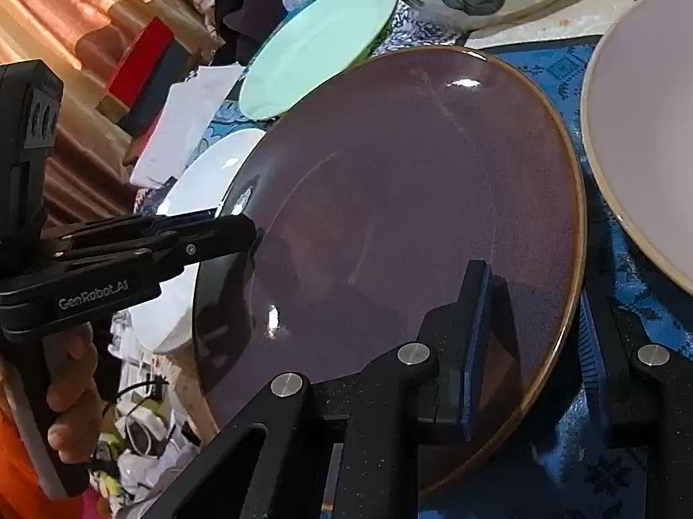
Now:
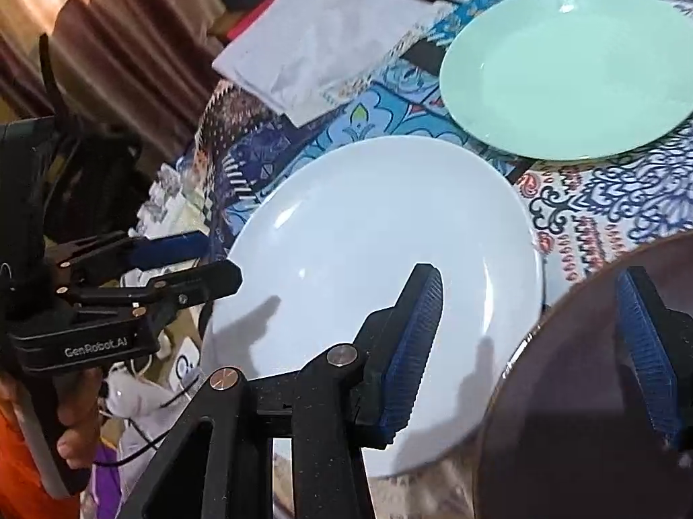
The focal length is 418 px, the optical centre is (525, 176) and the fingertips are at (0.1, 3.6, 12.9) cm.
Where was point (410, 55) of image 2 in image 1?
[230, 95]
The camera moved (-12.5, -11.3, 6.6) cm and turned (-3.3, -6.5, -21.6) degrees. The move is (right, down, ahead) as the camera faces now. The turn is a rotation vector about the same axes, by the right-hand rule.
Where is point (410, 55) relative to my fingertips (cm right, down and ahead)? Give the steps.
Same point in image 1: (230, 95)
Lens distortion: too large to triangulate
Depth by eye ≈ 31.5 cm
Right of the camera ≈ -9.3 cm
Down from the camera ≈ -9.7 cm
From the fingertips = (right, down, depth) - fingertips = (-9.3, -9.7, 31.5) - (0.1, 3.6, 12.9) = (-9.4, -13.3, 18.6) cm
Would the fingertips close on that exact spot? no
